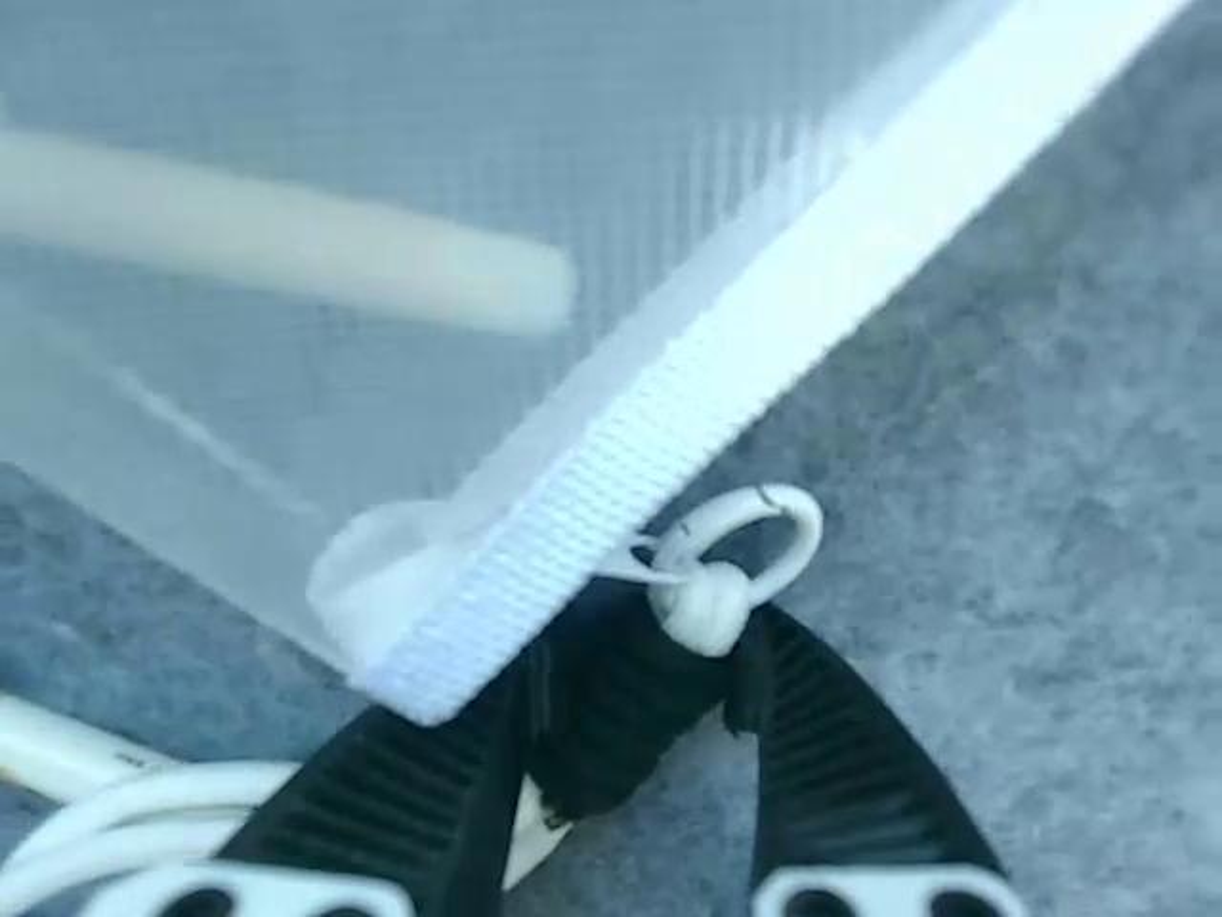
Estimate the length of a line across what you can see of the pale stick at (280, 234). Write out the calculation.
Real size ≈ 1.3 cm
Edges: (268, 288), (292, 184)
Size in the image = √((292 − 268)² + (288 − 184)²) = 107 px
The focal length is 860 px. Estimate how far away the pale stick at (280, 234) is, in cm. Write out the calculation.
Depth = focal length × real size ÷ size in the image = 860 × 1.3 ÷ 107 = 10.4 cm
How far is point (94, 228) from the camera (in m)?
0.102
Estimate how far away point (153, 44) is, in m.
0.094
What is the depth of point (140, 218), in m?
0.102
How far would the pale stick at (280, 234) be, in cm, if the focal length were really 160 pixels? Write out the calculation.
Depth = focal length × real size ÷ size in the image = 160 × 1.3 ÷ 107 = 1.9 cm
